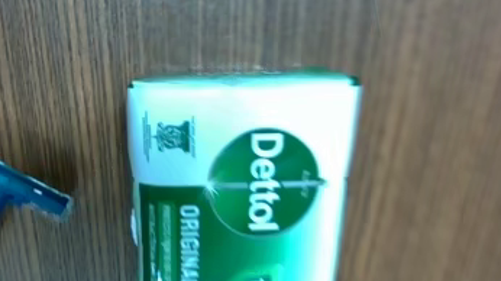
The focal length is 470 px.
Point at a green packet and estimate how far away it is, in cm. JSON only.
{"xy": [241, 139], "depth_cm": 11.4}
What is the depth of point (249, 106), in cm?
11.2
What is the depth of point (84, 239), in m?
0.15
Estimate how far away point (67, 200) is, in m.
0.14
